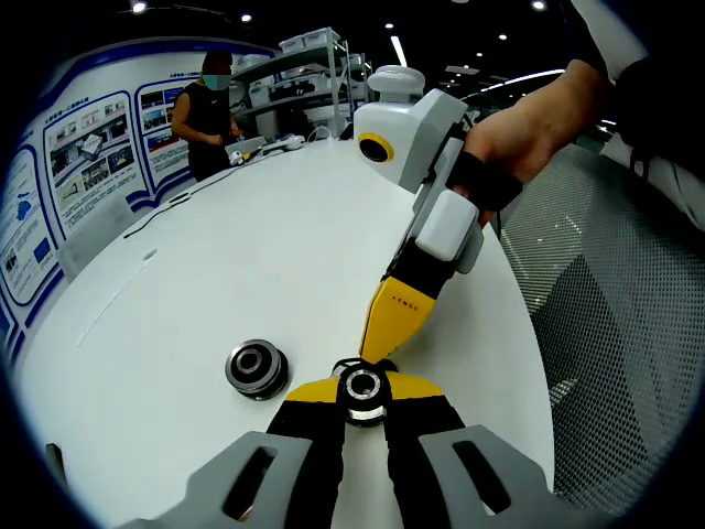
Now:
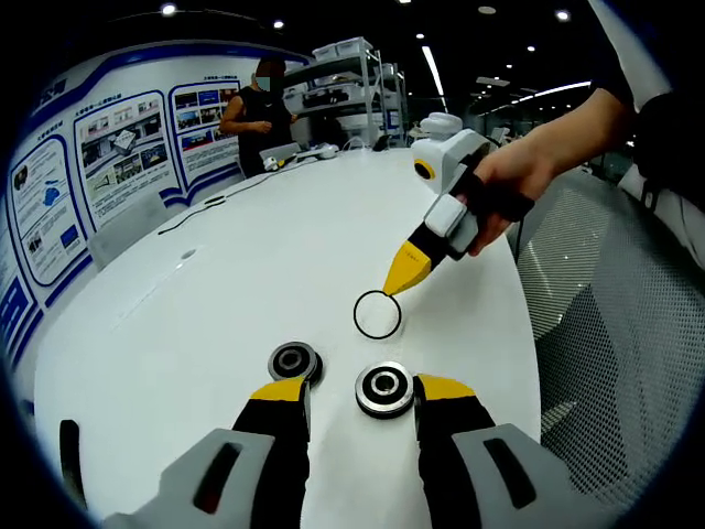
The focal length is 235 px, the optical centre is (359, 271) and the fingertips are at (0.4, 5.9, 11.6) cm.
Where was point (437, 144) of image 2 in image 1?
[402, 110]
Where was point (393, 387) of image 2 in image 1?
[373, 390]
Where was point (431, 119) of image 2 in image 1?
[385, 73]
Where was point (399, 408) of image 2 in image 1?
[381, 413]
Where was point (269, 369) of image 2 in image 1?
[227, 374]
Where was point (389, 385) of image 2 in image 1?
[368, 388]
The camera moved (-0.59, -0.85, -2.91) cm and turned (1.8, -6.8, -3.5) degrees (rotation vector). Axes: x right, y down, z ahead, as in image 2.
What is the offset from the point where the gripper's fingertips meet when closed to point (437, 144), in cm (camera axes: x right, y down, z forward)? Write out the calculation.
Same point in image 1: (402, 110)
Lens distortion: too large to triangulate
Estimated depth ≈ 19.0 cm
Right of the camera ≈ 7.4 cm
Down from the camera ≈ -11.9 cm
From the fingertips = (right, down, depth) - fingertips = (7.4, -11.9, 19.0) - (0.4, 5.9, 11.6) = (7.0, -17.8, 7.4) cm
If I closed now, would that point be between the fingertips? no
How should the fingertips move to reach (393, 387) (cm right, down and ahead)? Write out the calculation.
Same point in image 1: (373, 390)
Lens distortion: too large to triangulate
Estimated depth ≈ 14.5 cm
Right of the camera ≈ 2.4 cm
Down from the camera ≈ 7.9 cm
From the fingertips = (right, down, depth) - fingertips = (2.4, 7.9, 14.5) - (0.4, 5.9, 11.6) = (2.0, 2.0, 2.9) cm
If I closed now, would that point be between the fingertips? no
